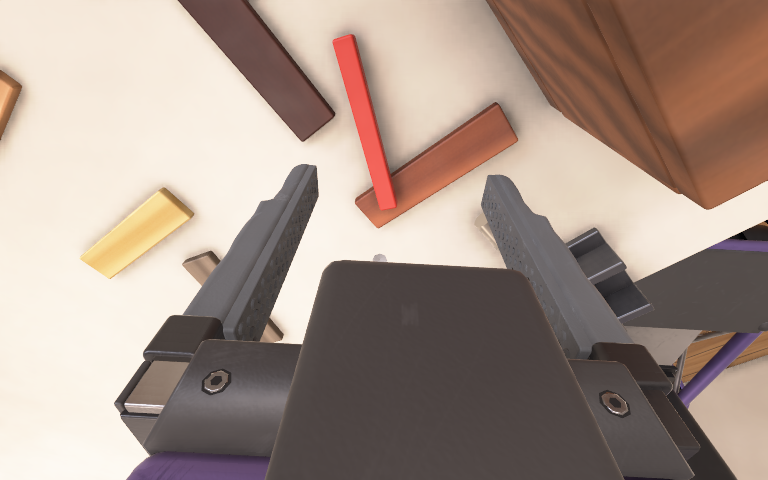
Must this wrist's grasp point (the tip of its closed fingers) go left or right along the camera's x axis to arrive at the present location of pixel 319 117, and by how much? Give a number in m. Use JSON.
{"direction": "left", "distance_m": 0.057}

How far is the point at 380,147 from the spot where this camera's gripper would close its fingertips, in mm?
105

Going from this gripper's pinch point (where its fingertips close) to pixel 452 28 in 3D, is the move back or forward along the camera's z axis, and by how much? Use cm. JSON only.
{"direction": "forward", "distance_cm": 6.5}

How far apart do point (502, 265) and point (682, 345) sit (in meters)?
0.571

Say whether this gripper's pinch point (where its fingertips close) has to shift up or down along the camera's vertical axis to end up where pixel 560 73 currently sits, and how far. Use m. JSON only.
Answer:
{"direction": "up", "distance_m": 0.060}

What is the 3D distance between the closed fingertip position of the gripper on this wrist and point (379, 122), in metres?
0.123

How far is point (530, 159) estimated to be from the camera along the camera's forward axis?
282mm

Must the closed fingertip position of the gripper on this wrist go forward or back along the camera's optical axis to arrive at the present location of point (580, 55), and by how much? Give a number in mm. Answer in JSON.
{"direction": "back", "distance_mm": 30}

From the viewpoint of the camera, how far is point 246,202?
12.40 inches

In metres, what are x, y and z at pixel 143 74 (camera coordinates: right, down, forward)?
(-0.181, -0.124, 0.255)

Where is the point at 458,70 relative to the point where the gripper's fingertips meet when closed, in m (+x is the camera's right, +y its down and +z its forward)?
(0.046, -0.096, 0.079)

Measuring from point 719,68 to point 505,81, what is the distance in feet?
0.537

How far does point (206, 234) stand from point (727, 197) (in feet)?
1.213

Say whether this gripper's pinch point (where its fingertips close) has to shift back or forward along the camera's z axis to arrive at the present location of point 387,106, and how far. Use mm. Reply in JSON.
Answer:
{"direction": "forward", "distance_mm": 95}

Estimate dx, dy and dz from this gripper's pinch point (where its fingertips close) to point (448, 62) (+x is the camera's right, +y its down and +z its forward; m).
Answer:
(0.038, -0.100, 0.077)

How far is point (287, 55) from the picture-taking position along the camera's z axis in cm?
23.7

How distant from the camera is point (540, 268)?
0.104 m

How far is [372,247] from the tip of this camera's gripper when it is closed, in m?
0.177

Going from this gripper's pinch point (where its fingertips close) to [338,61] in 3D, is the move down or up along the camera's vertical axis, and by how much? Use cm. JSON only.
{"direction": "up", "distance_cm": 9.6}

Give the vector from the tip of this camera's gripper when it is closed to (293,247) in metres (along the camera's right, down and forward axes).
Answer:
(-0.042, 0.030, -0.040)
